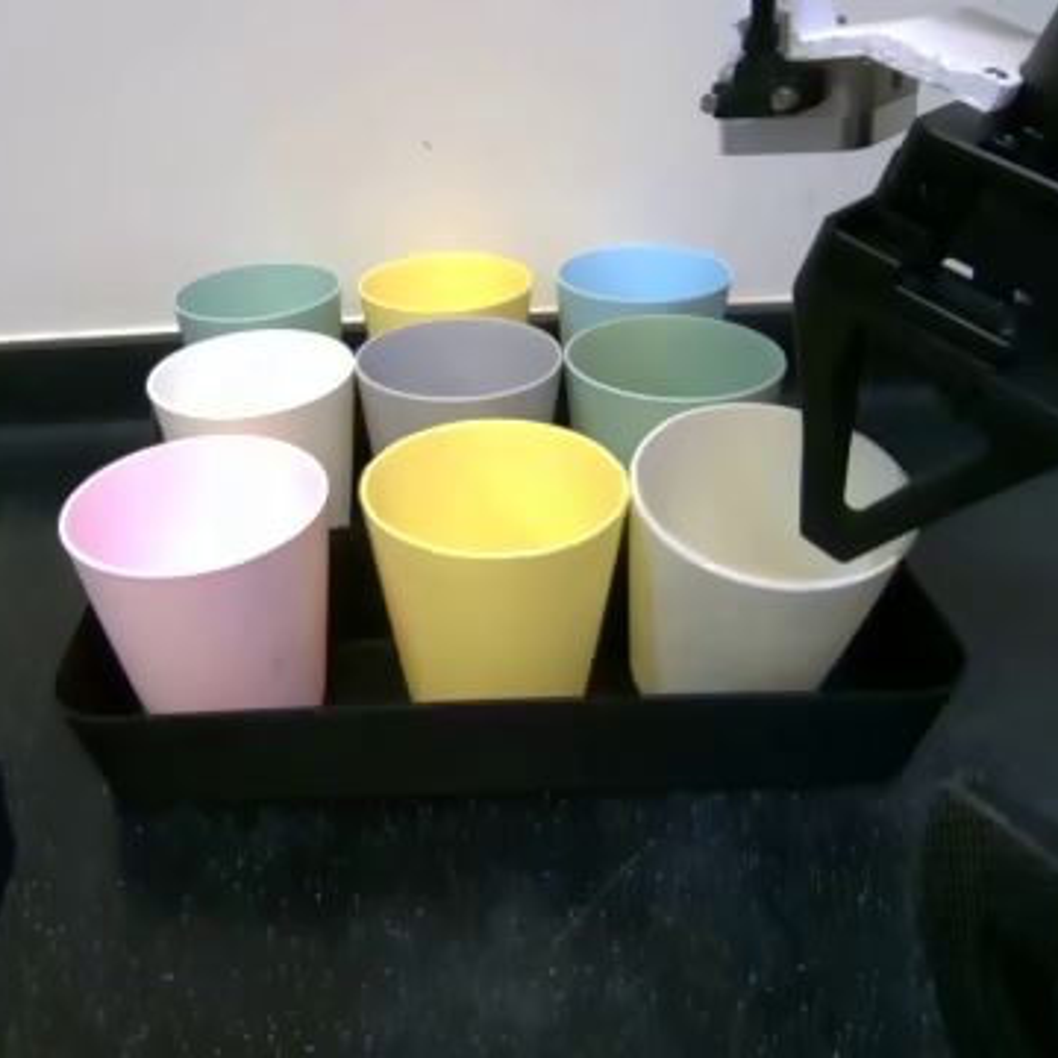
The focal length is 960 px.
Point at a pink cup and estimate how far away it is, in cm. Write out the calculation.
Location: (192, 524)
Endpoints: (193, 439), (193, 709)
Apparent size = 709 - 439 = 270 px
Physical size ≈ 8.0 cm
Distance from the camera = focal length · physical size / apparent size = 960 · 8.0 / 270 = 28.4 cm
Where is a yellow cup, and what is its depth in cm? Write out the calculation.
Location: (495, 495)
Endpoints: (491, 420), (501, 696)
Apparent size = √((501 - 491)² + (696 - 420)²) = 276 px
Physical size ≈ 8.5 cm
Distance from the camera = focal length · physical size / apparent size = 960 · 8.5 / 276 = 29.6 cm
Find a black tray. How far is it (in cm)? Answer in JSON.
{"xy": [612, 739], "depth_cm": 26.8}
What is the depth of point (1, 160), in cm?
44.4
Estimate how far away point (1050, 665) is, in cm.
31.9
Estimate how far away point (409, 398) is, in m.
0.322
